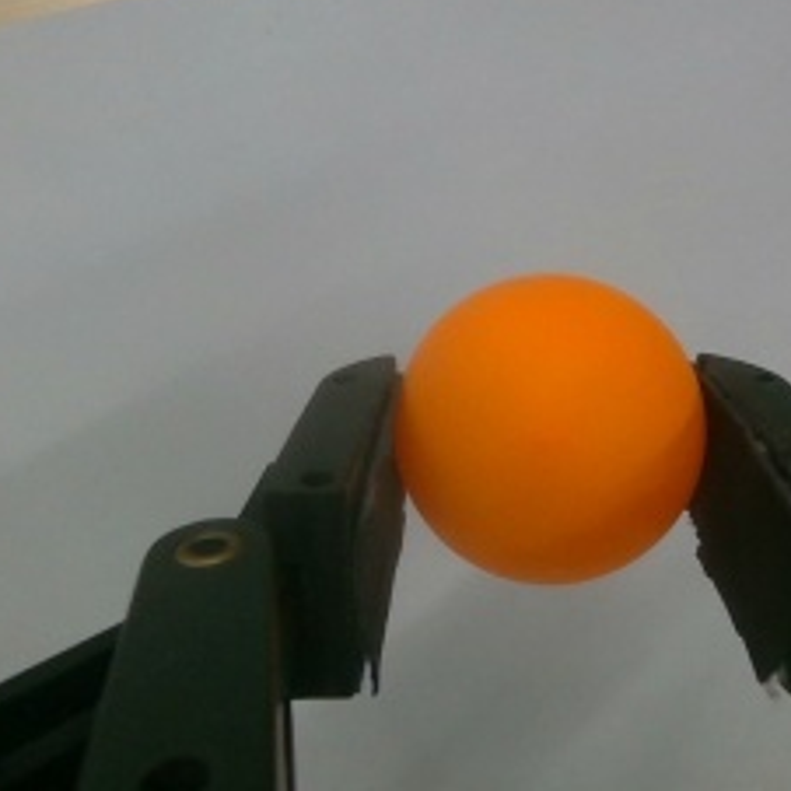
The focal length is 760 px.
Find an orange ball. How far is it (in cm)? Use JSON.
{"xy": [551, 404], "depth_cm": 7.3}
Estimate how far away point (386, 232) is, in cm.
22.8
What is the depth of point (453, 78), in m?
0.269
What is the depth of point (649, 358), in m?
0.078
